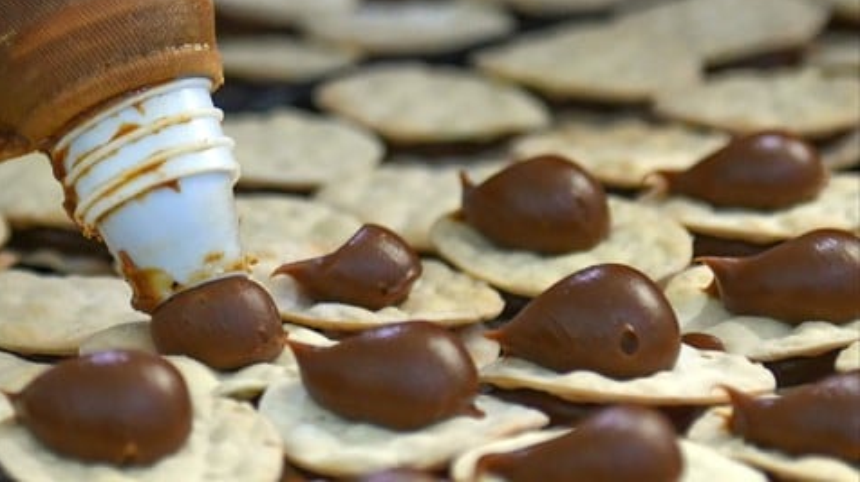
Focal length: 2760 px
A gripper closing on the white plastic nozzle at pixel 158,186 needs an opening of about 3.7 cm.
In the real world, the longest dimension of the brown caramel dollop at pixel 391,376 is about 3.8 cm.
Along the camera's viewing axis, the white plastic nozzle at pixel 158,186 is 60.3 cm out.
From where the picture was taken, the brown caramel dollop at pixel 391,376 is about 58.8 cm away.
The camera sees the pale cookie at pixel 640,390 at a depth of 59.8 cm.
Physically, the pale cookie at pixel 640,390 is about 6.4 cm in length.
